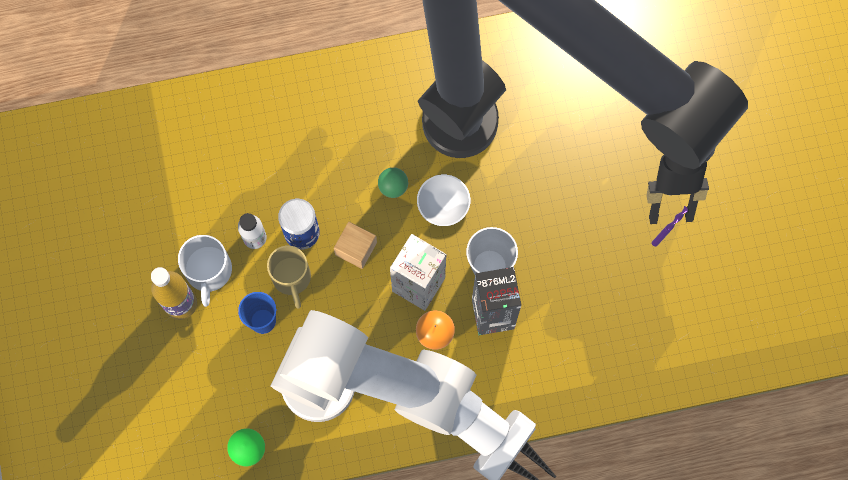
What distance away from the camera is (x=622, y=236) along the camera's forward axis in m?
2.88

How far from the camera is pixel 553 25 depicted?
7.232 feet

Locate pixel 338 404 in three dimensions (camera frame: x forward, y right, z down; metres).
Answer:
(2.767, -0.153, 0.294)

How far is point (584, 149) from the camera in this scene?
2.92 meters

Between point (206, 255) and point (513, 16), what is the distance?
745mm

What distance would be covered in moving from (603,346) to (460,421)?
0.39 meters

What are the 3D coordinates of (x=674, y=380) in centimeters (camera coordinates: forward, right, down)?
(281.2, 45.4, 25.5)

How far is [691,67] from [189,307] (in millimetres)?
1029

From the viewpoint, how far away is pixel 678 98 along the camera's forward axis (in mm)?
2254

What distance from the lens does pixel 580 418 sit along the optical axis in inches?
110.05

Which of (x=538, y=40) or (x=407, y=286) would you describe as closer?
(x=407, y=286)

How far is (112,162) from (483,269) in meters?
0.73

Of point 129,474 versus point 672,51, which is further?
point 672,51

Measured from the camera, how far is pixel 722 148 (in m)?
2.92

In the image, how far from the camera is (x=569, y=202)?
2894 millimetres

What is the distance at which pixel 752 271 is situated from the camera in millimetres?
2861

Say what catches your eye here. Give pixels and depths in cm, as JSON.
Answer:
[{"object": "ball", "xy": [393, 182], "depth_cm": 284.6}, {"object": "cup", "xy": [491, 250], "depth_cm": 286.6}]
